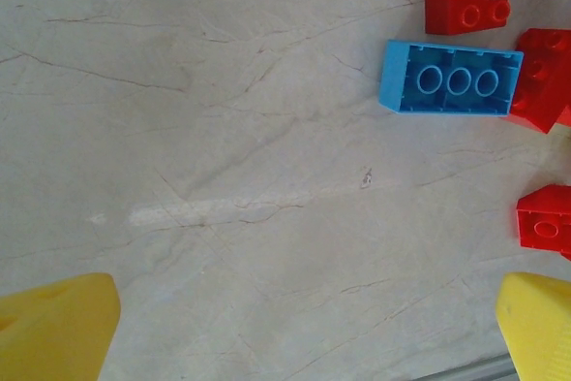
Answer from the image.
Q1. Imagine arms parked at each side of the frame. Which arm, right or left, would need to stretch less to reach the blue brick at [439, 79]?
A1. right

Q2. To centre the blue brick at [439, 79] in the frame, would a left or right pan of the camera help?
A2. right

